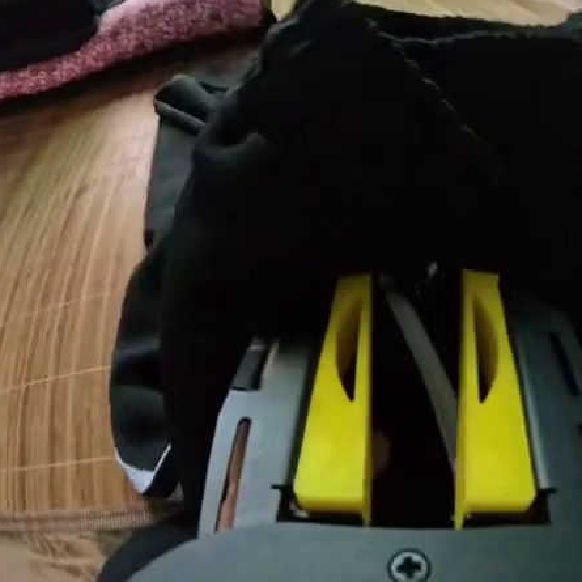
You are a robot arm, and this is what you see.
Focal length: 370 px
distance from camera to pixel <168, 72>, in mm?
The camera is 635 mm from pixel <168, 72>.
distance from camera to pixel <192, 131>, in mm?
The camera is 431 mm from pixel <192, 131>.
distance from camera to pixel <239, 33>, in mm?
The camera is 644 mm from pixel <239, 33>.
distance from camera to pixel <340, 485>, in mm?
The camera is 65 mm from pixel <340, 485>.
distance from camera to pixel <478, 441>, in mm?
The camera is 64 mm from pixel <478, 441>.
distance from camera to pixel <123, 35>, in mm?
The camera is 587 mm from pixel <123, 35>.
